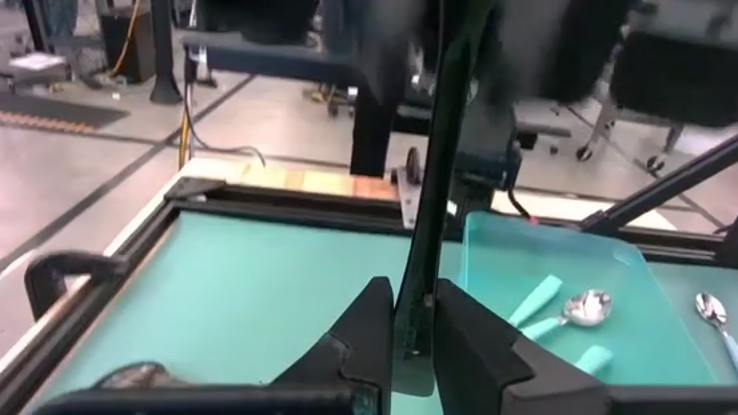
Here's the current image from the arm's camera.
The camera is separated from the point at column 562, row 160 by 3.277 m.
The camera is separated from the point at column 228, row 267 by 0.448 m.
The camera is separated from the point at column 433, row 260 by 0.094 m.
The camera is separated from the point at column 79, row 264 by 0.386 m.
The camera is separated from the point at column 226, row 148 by 2.744 m.
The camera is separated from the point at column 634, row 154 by 3.571 m.
